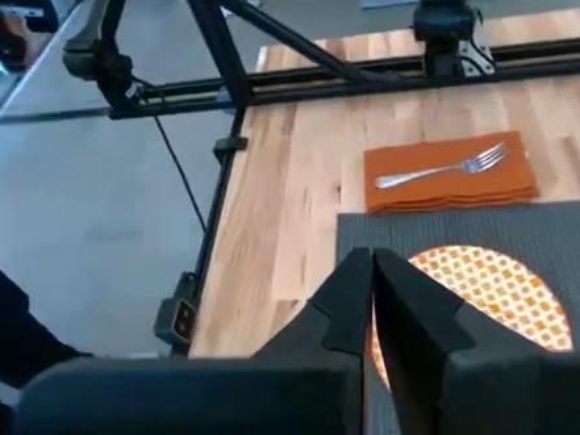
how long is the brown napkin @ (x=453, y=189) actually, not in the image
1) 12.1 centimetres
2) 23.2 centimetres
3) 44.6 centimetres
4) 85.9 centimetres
2
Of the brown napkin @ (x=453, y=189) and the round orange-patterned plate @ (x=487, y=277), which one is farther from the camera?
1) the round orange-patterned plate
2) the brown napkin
2
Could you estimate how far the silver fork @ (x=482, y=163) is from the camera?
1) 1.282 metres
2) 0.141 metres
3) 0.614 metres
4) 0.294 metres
3
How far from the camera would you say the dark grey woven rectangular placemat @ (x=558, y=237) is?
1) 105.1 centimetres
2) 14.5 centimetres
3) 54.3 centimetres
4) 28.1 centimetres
3
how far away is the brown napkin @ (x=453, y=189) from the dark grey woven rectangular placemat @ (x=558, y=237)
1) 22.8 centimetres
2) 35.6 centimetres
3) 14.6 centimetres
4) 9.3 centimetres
3
